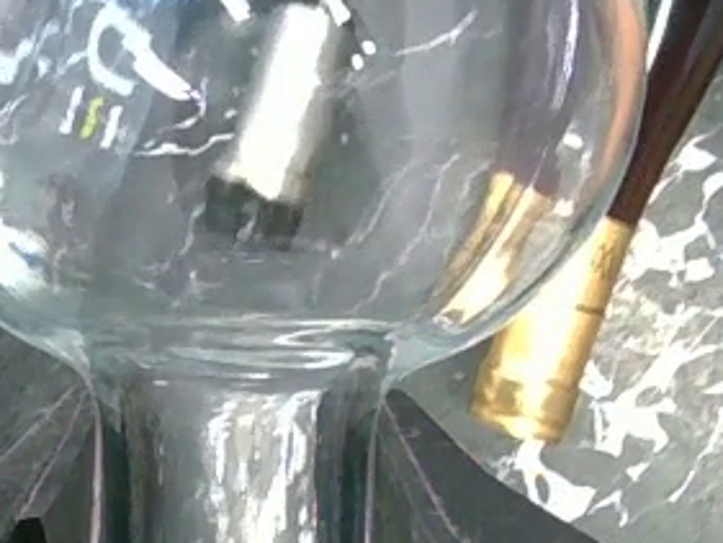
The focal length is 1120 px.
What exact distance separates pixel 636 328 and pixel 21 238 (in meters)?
0.28

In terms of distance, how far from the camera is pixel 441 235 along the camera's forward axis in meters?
0.10

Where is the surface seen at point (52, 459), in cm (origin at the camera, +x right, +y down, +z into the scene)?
(-3.1, 1.9, 10.8)

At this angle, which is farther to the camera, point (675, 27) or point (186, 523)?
point (675, 27)

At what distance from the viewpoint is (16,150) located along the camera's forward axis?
9.8 centimetres

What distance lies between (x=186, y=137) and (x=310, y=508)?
42mm

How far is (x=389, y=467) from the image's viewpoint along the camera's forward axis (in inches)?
4.43

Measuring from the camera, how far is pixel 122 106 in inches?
3.73

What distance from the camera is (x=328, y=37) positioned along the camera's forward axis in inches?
3.74

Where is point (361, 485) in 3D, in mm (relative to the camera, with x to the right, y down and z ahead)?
(0, 23, 120)

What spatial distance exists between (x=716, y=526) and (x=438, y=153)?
28.0 cm

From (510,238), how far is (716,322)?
0.26 m

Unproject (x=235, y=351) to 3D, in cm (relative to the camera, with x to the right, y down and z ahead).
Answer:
(-1.2, 0.8, 10.7)

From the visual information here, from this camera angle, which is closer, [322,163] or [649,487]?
[322,163]

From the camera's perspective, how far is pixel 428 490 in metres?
0.10

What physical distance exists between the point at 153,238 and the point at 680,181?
28.2 centimetres

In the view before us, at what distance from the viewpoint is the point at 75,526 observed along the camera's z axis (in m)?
0.10

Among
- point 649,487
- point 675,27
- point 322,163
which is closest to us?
point 322,163

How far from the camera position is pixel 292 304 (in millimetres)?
103

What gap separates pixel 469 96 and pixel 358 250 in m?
0.02

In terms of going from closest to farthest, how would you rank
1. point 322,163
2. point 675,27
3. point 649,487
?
1. point 322,163
2. point 675,27
3. point 649,487

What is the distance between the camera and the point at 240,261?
0.325ft
